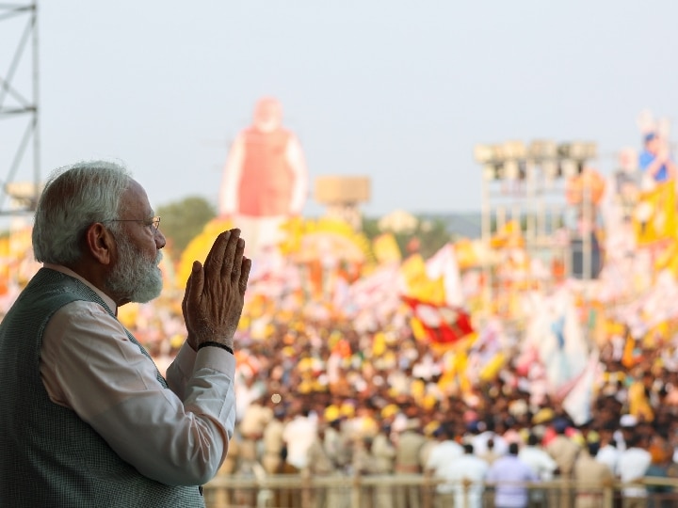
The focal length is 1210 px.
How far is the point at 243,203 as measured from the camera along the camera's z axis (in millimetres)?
19031

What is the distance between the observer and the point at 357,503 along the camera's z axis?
24.3 feet

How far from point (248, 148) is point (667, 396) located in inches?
414

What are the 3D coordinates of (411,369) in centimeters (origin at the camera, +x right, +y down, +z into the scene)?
(69, 111, 1155)

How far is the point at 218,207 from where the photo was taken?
1930 centimetres

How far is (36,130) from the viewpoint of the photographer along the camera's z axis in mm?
7156

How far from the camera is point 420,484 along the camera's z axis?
7121mm

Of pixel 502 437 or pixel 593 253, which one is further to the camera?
pixel 593 253

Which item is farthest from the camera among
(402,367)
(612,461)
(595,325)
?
(595,325)

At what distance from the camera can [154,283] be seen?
146 cm

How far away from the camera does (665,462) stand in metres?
7.06

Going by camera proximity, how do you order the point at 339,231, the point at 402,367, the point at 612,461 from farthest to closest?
the point at 339,231, the point at 402,367, the point at 612,461

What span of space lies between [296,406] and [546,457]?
2624 millimetres

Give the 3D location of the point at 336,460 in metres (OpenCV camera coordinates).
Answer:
(-0.02, 1.43, 8.34)

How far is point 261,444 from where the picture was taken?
875 centimetres

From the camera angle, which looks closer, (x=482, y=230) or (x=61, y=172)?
(x=61, y=172)

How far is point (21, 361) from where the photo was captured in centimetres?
134

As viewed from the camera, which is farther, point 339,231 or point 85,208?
point 339,231

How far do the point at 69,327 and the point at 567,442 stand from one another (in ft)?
20.8

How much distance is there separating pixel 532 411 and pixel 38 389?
8.05 meters

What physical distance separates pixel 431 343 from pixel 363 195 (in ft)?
27.4

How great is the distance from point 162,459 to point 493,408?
8200mm

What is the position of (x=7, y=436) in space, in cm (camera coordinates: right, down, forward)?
(-37, 20, 135)
